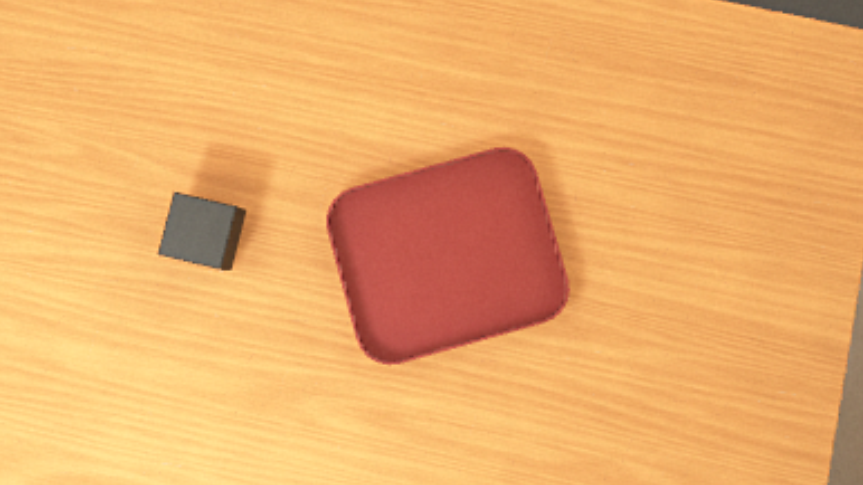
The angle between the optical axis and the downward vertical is 2 deg.
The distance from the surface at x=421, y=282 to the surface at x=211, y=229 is 6.8 inches.
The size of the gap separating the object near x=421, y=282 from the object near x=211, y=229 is 2.6 inches.
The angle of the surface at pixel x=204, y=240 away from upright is 90 deg.
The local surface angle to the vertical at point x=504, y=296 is 90 deg.
